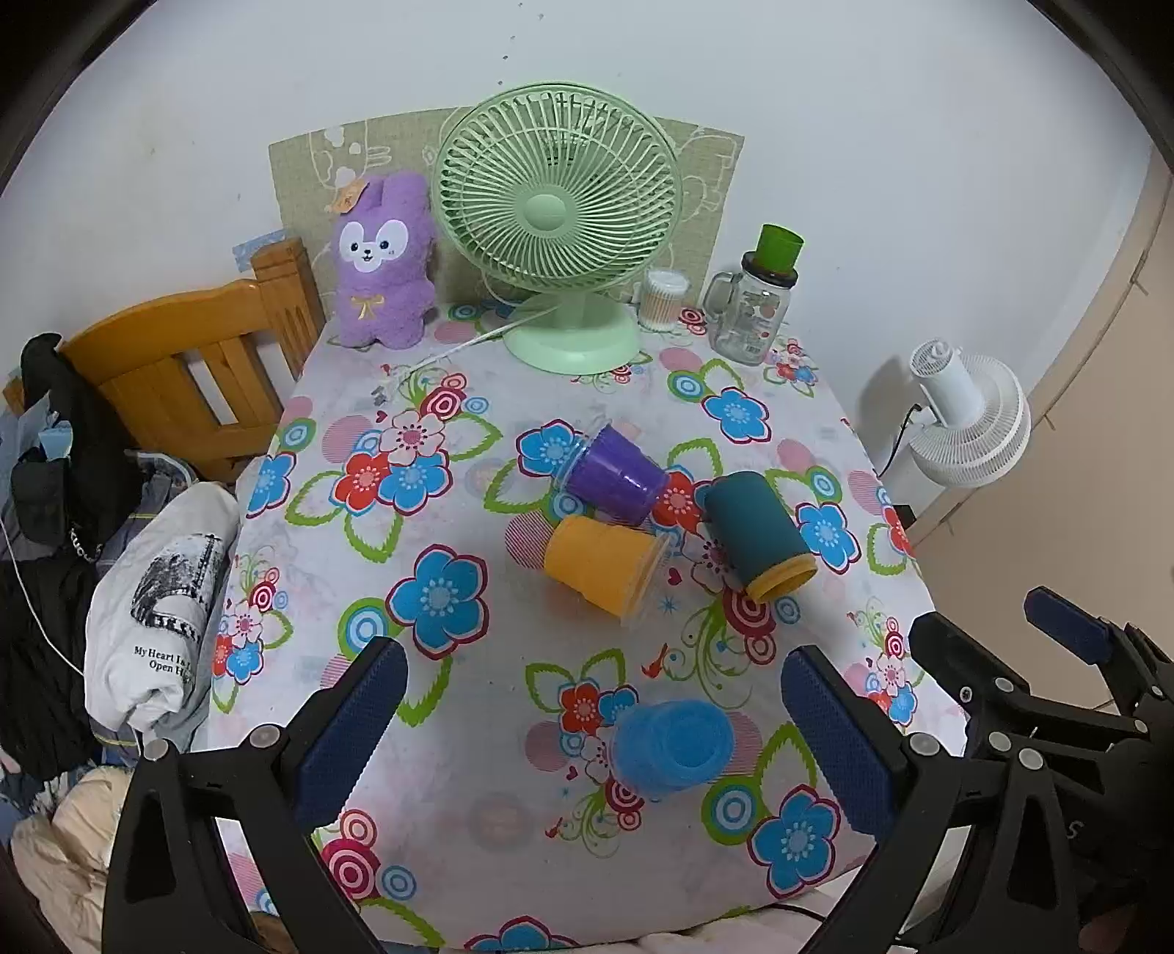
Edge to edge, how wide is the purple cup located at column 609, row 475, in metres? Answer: Somewhere near 0.075m.
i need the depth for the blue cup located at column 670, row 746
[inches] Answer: Roughly 9.0in from the viewpoint.
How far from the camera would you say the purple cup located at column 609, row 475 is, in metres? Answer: 0.362m or so.
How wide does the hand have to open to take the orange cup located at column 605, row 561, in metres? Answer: About 0.079m.
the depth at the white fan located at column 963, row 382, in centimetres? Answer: Depth: 55.8cm.
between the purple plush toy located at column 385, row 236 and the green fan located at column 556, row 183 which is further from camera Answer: the purple plush toy
